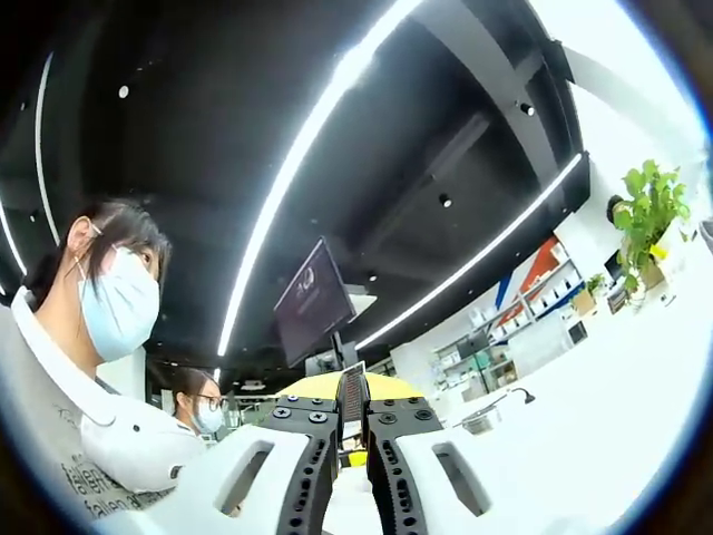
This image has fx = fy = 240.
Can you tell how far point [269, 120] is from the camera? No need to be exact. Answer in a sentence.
I'd say 1.8 m.

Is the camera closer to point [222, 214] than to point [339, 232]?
yes

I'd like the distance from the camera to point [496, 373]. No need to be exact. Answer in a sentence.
Point [496, 373] sits about 4.1 m away.

